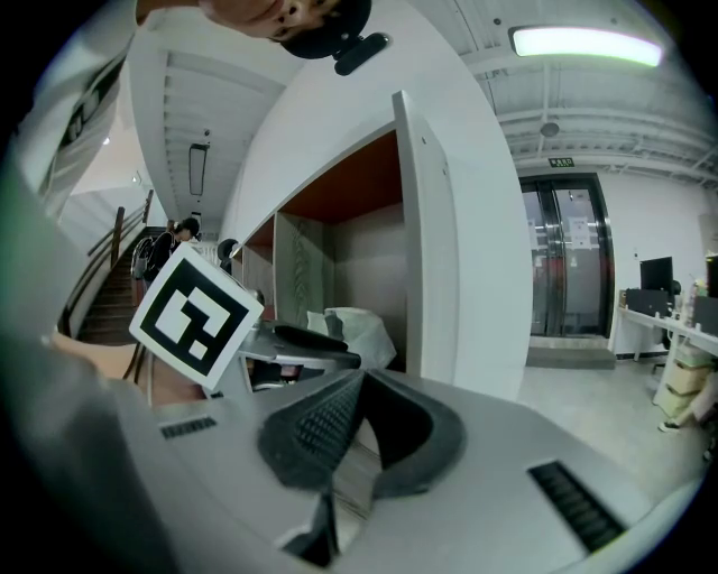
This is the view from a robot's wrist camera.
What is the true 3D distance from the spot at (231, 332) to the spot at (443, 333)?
16.3 cm
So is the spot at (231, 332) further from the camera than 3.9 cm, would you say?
yes
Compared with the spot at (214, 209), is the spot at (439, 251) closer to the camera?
yes
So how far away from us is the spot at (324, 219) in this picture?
32.1 cm
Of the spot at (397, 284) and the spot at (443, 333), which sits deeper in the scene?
the spot at (397, 284)
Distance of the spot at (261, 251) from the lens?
50.7 cm
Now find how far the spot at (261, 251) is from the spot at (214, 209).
403.8 cm
